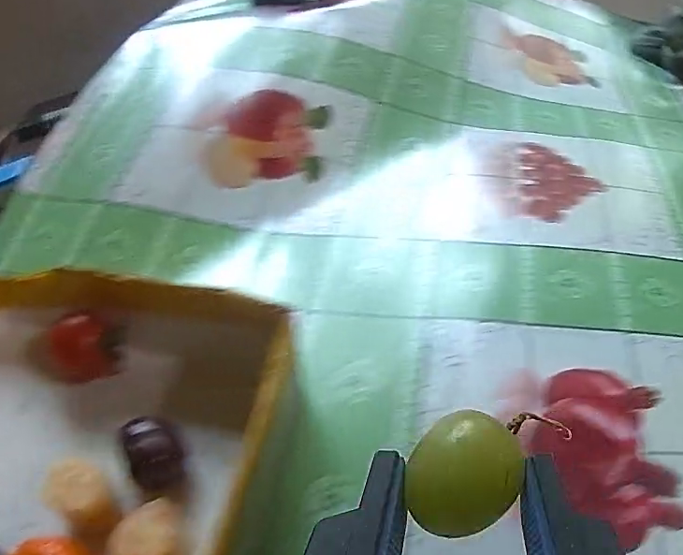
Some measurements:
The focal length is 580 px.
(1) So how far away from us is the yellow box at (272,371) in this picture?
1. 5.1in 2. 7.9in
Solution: 2
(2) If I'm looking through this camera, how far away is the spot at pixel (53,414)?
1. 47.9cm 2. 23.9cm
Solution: 2
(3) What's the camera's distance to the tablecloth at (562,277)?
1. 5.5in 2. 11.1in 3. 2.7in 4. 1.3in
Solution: 2
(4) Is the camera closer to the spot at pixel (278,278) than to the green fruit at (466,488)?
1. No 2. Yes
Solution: 1
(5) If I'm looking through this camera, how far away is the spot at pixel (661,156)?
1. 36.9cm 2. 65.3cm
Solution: 1
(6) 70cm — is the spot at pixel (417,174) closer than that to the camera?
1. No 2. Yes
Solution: 2
